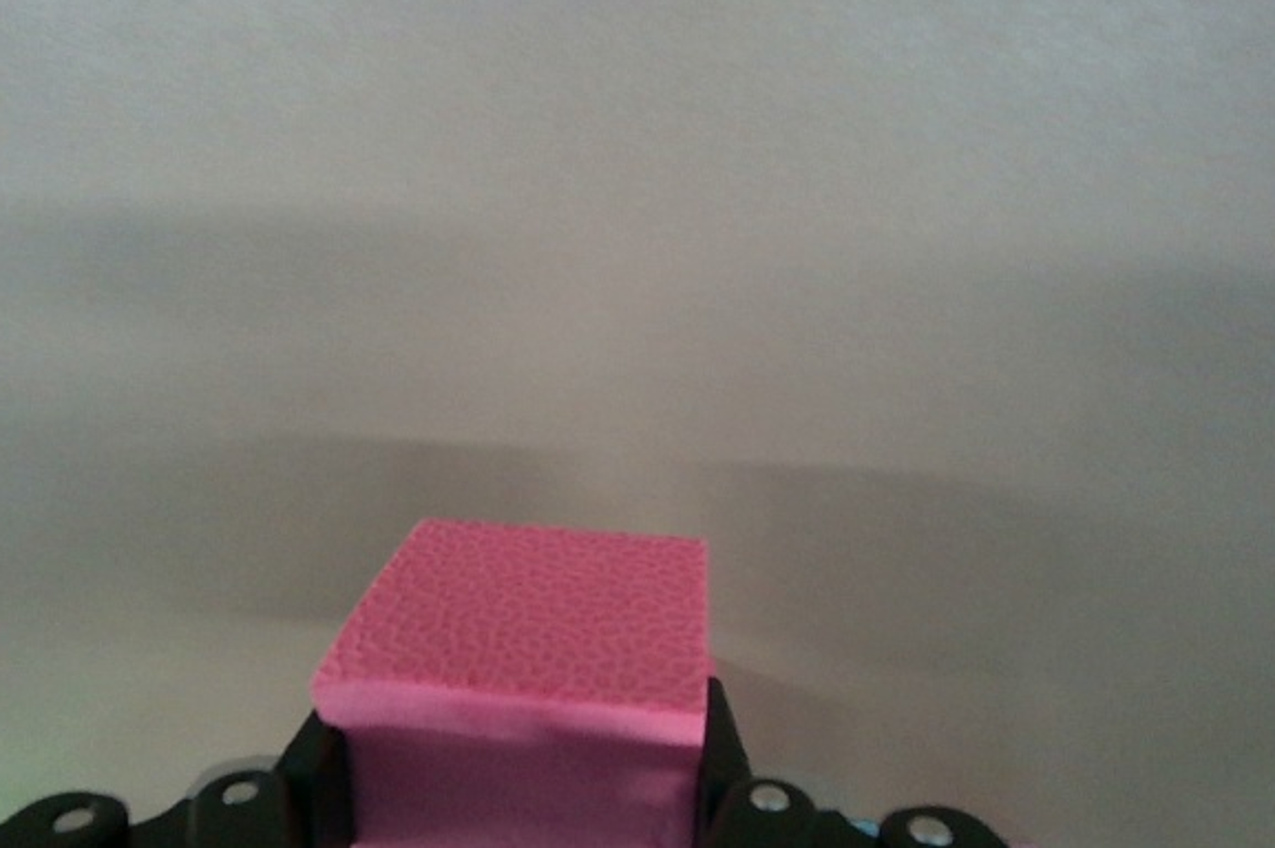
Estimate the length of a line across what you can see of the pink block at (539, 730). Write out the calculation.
Physical size ~ 5.6 cm
Endpoints: (345, 730), (701, 730)
Apparent size = 701 - 345 = 356 px
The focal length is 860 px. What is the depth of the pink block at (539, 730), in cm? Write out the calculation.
Depth = focal length * physical size / apparent size = 860 * 5.6 / 356 = 13.5 cm
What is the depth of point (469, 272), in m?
0.26
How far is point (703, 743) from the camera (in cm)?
13.0
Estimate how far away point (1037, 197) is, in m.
0.24
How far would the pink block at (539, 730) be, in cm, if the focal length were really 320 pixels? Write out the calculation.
Depth = focal length * physical size / apparent size = 320 * 5.6 / 356 = 5.0 cm
